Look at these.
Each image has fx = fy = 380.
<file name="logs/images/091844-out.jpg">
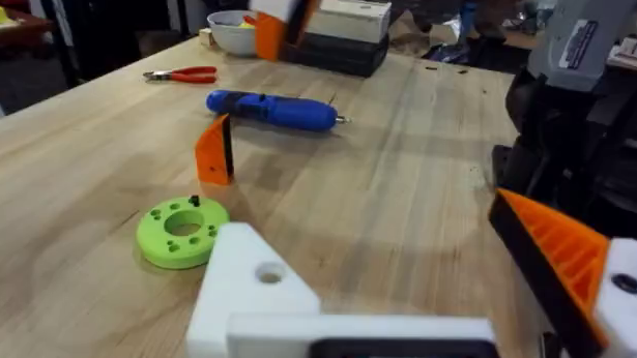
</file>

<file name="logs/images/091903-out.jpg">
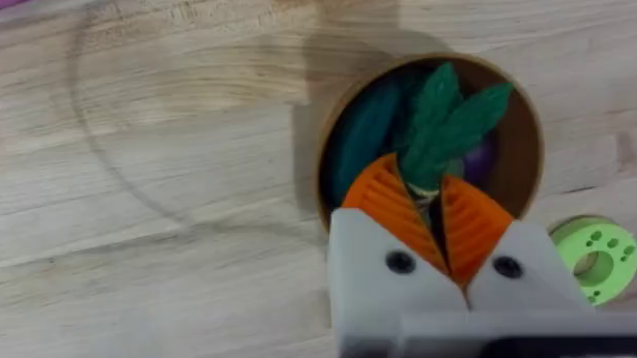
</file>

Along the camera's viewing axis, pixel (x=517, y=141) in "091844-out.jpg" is 45.0 cm out.
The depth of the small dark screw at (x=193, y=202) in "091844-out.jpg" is 39.4 cm.
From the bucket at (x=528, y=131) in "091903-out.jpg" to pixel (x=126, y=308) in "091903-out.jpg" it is 35.4 cm.
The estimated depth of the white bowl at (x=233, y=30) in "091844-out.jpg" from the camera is 78.1 cm.
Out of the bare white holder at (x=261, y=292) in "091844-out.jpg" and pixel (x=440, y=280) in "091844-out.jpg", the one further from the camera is pixel (x=440, y=280) in "091844-out.jpg".
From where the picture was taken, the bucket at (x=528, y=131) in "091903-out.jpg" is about 24.0 cm away.
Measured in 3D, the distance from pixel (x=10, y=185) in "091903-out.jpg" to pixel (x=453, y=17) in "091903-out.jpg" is 38.7 cm.
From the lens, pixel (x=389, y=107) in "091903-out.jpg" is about 22.9 cm away.
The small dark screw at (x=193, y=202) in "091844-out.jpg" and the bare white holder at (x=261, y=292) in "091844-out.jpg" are 29.2 cm apart.
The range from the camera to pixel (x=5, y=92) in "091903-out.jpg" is 29.7 cm.
